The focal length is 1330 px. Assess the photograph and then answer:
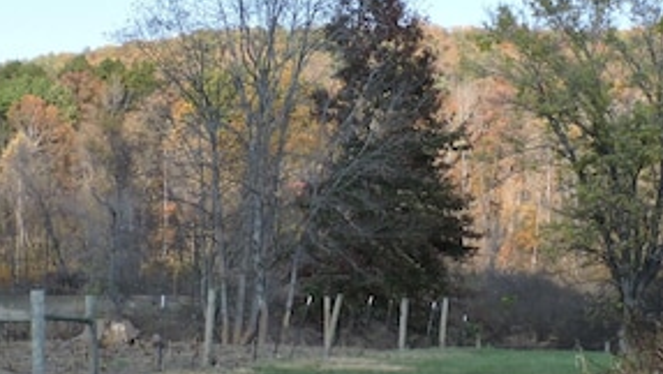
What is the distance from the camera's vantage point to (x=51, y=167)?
79.3 m

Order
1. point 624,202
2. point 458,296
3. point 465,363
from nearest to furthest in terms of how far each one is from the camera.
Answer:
point 465,363, point 624,202, point 458,296

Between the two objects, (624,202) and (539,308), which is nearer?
(624,202)

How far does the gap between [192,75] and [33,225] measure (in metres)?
43.4

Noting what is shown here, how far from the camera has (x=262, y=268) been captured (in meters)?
36.1

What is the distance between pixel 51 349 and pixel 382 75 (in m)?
17.0

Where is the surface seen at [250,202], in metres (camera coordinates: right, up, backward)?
(-2.25, -0.42, -37.38)

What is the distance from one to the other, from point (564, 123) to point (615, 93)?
5.71 feet

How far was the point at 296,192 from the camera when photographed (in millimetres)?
40863

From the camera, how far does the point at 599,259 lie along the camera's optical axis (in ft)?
130

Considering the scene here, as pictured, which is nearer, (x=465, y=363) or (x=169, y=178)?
(x=465, y=363)

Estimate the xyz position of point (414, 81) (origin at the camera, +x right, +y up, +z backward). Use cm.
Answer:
(263, 333, -4210)

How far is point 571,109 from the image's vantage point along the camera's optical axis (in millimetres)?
38536

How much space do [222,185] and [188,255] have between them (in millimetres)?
11479

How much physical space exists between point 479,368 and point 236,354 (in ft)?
17.4

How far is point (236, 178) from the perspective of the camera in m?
39.5

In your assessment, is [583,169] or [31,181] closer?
[583,169]

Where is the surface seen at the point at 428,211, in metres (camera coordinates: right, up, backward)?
(3.07, -0.77, -42.12)

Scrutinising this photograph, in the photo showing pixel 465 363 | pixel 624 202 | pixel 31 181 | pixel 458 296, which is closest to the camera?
pixel 465 363

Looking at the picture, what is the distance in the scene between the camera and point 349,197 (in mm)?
40333

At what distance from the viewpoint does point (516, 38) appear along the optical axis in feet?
130

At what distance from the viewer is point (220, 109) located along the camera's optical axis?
127 ft

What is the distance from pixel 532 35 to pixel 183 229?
1265 cm
